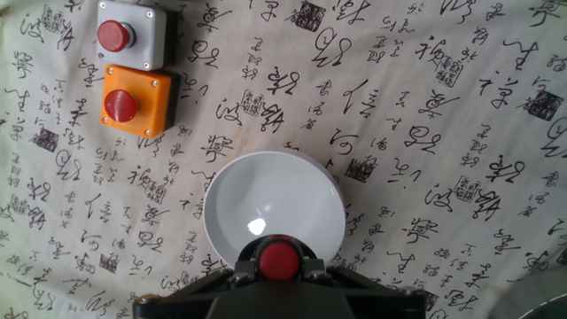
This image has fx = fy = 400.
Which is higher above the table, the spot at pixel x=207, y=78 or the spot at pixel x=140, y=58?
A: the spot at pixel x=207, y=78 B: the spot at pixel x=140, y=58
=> B: the spot at pixel x=140, y=58
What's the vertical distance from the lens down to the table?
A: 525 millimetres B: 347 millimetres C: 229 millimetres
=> A: 525 millimetres
